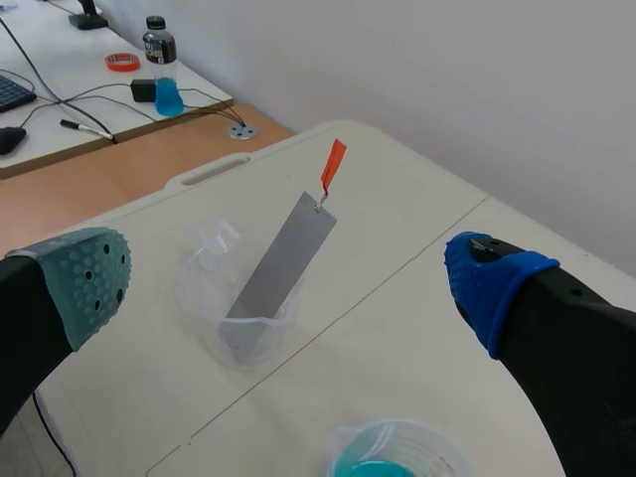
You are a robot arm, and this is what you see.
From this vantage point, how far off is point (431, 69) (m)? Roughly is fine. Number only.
0.66
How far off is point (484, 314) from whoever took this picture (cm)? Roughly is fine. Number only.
10
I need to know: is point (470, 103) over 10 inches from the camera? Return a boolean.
true
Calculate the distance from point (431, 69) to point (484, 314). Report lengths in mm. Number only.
655
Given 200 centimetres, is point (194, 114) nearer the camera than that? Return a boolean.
true
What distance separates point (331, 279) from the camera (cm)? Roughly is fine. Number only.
41
